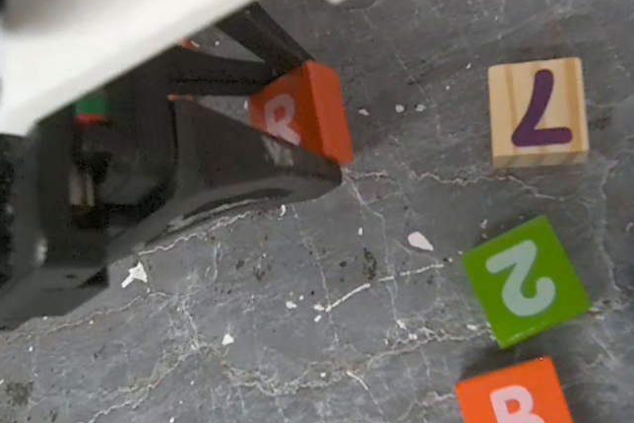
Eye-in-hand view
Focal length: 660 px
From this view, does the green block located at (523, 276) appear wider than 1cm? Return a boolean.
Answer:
True
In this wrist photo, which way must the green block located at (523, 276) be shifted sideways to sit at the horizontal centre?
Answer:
Left.
